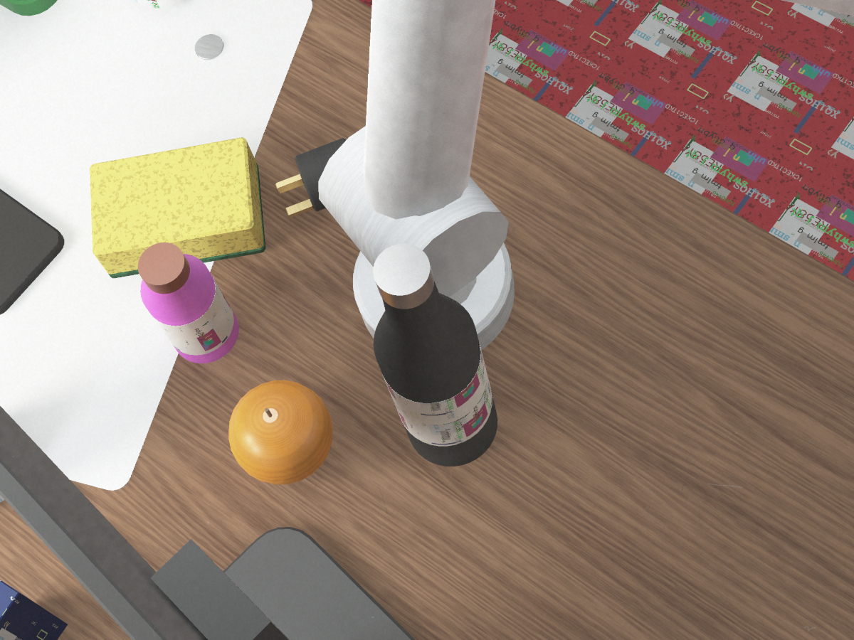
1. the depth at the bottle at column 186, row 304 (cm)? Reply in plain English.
The camera depth at the bottle at column 186, row 304 is 96.4 centimetres.
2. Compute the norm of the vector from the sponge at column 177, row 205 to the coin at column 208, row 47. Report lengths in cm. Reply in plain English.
The estimated distance from the coin at column 208, row 47 to the sponge at column 177, row 205 is 16.0 centimetres.
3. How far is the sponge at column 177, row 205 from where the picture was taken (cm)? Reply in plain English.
Looking through the camera, the sponge at column 177, row 205 is about 104.4 centimetres away.
